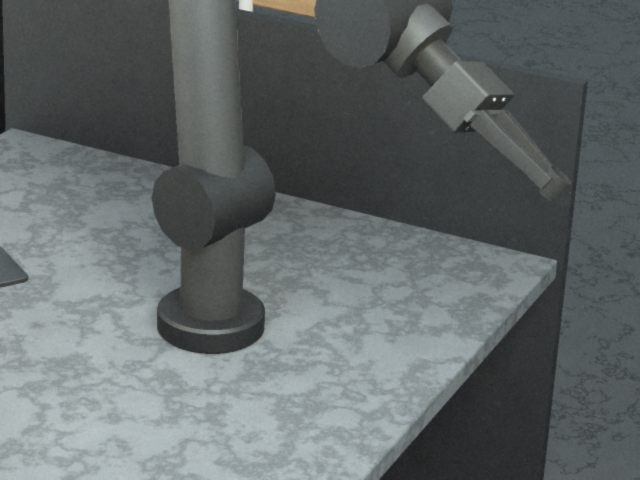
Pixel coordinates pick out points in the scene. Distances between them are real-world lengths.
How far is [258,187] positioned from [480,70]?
16.54 inches

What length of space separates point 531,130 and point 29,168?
800mm

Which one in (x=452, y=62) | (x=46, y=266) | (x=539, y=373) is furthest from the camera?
(x=539, y=373)

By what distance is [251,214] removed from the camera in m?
2.49

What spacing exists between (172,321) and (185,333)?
0.086 ft

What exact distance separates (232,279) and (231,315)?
53 mm

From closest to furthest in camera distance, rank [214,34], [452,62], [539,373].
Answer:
1. [452,62]
2. [214,34]
3. [539,373]

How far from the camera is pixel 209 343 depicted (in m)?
2.51

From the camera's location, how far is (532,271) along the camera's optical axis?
2784 mm

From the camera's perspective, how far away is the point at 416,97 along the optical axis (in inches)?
111.10

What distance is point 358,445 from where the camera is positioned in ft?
7.66

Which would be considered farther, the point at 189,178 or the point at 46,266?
the point at 46,266

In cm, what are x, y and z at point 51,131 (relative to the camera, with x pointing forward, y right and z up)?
(314.1, -43.3, 17.5)

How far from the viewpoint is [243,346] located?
2.53m

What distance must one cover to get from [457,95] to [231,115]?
39.4cm

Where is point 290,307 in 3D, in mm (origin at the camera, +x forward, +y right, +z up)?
(2649, -40, -92)

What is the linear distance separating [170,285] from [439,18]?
27.21 inches

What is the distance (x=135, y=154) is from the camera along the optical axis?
10.117 ft

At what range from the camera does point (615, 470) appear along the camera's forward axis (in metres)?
3.56

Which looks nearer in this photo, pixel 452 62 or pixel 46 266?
pixel 452 62

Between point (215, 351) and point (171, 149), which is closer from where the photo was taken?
point (215, 351)

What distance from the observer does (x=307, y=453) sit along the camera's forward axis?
2.31 metres

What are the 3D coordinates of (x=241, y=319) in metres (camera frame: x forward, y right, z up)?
(2.537, -0.102, -0.104)
